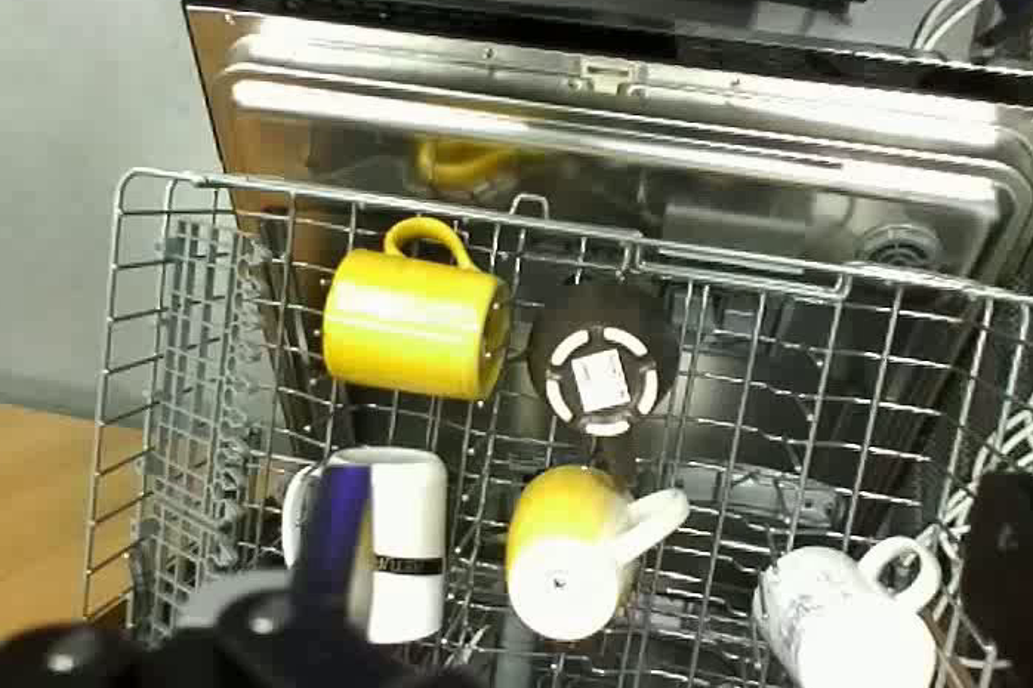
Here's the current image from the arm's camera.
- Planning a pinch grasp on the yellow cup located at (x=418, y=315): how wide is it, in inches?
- 4.5 in
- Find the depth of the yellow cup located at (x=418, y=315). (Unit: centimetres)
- 67.4 cm
